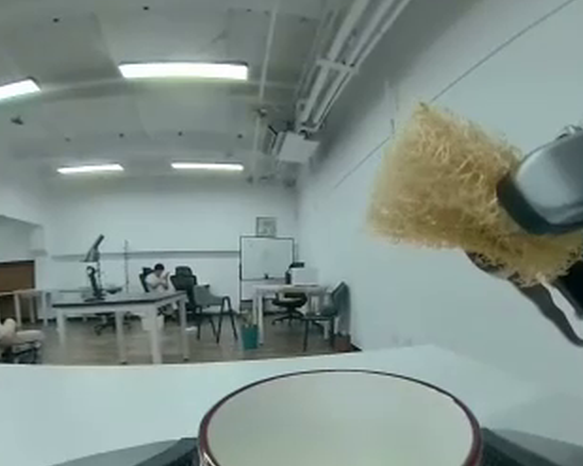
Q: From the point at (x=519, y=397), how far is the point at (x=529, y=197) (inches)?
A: Roughly 12.4 inches.
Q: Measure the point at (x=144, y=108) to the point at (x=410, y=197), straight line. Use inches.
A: Roughly 205.6 inches.
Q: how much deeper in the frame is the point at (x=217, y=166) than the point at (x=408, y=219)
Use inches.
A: Roughly 211.2 inches.
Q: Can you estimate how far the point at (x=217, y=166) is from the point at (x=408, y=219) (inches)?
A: Roughly 223.8 inches.
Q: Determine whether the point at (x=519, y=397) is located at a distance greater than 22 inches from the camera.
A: No.
